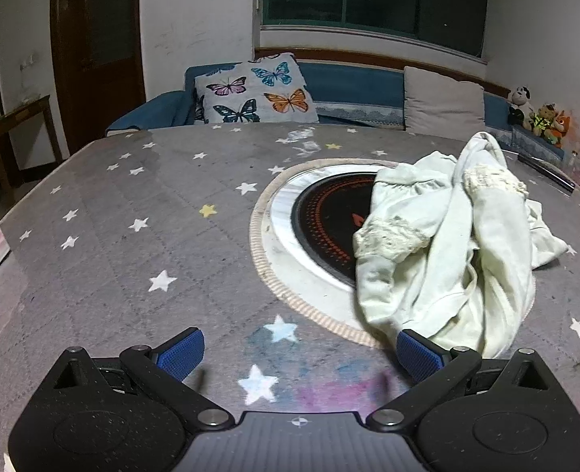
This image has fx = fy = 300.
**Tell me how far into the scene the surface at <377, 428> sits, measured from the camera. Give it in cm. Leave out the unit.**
5.2

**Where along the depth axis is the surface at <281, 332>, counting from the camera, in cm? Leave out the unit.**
18.6

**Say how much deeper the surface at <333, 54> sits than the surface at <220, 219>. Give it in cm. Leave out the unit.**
161.3

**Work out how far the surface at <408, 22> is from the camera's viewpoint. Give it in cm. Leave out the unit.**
203.6

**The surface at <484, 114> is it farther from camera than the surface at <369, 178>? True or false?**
True

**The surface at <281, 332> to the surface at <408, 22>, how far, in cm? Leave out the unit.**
294.0

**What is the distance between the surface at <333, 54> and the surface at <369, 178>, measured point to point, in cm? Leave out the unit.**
200.2

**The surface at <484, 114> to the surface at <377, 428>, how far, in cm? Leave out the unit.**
227.5

